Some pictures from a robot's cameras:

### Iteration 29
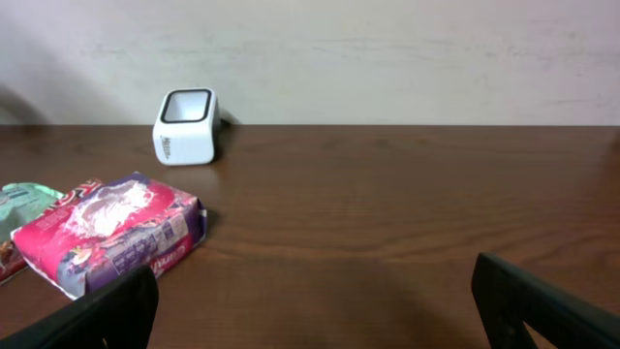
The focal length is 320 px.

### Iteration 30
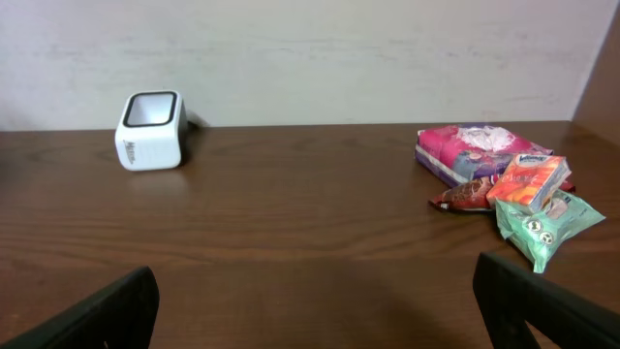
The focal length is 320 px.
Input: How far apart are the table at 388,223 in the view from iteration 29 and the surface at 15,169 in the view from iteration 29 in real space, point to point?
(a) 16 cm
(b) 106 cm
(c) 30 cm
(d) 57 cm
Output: (d) 57 cm
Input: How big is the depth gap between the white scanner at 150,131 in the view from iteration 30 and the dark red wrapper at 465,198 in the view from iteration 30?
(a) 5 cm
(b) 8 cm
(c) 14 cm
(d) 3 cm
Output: (b) 8 cm
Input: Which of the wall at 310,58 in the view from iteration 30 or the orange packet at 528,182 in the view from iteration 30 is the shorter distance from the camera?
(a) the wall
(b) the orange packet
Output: (b) the orange packet
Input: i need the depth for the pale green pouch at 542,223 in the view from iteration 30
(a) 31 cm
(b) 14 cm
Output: (a) 31 cm
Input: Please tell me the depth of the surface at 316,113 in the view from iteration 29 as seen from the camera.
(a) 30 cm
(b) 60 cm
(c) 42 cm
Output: (b) 60 cm
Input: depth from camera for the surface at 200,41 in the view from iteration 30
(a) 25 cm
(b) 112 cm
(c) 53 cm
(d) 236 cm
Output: (c) 53 cm
